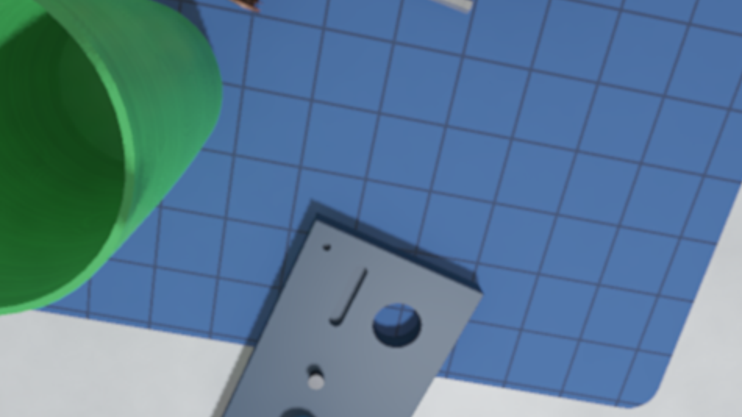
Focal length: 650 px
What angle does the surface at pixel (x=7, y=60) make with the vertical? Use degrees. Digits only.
3
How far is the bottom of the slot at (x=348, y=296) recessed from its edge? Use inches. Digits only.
0.2
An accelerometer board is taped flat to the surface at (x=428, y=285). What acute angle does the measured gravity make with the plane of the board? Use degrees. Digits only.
90
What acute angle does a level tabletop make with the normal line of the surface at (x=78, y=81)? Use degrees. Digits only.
90
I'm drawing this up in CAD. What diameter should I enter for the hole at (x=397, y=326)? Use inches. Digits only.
1.1
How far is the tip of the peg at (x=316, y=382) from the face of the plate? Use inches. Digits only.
0.3
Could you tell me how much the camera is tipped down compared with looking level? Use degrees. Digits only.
74
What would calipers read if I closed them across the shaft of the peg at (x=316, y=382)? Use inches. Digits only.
0.3
